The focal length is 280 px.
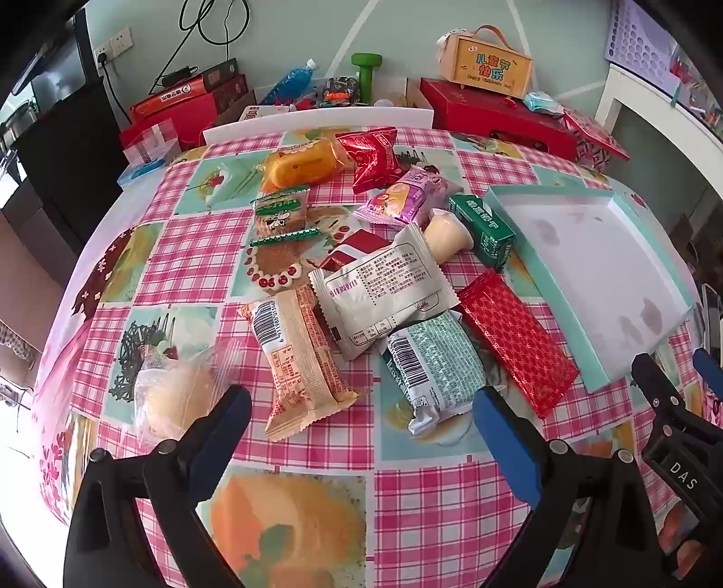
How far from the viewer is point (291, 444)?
164 millimetres

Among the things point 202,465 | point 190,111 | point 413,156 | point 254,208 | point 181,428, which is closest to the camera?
point 202,465

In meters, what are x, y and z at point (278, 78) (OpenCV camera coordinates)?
(-0.216, -0.616, 0.517)

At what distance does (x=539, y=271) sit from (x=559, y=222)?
0.132 m

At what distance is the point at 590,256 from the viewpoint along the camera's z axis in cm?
24.4

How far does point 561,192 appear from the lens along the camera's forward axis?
10.98 inches

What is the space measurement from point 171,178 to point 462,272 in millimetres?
422

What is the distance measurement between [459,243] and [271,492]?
0.237 metres

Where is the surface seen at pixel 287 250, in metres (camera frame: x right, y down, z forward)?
(-0.068, -0.056, 0.248)

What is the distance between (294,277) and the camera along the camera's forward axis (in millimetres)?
232

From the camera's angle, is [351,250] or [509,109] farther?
[509,109]

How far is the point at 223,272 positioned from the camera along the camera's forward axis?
0.236 metres

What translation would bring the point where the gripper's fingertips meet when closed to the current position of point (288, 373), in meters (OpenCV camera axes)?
(-0.040, 0.000, 0.018)

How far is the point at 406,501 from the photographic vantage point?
143 millimetres

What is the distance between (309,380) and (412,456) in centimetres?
8.4

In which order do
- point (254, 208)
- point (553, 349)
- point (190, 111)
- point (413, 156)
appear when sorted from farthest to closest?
point (190, 111) → point (413, 156) → point (254, 208) → point (553, 349)

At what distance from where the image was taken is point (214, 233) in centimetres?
26.4

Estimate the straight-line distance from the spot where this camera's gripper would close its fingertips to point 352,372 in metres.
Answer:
0.061

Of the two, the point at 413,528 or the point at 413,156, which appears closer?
the point at 413,528

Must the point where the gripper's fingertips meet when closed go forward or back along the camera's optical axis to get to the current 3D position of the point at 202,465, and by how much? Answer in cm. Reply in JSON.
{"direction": "back", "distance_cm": 6.7}

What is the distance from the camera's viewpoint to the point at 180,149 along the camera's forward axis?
0.468m

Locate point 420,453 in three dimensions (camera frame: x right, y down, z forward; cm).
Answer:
(3.9, 9.3, 16.0)

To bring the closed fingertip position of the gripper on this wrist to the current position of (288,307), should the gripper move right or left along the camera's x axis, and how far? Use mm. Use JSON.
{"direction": "left", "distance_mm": 45}

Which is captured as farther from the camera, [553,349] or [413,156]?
[413,156]

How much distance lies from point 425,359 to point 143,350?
0.242 metres

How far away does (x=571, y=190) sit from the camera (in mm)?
278

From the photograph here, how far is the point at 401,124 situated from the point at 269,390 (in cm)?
44.0
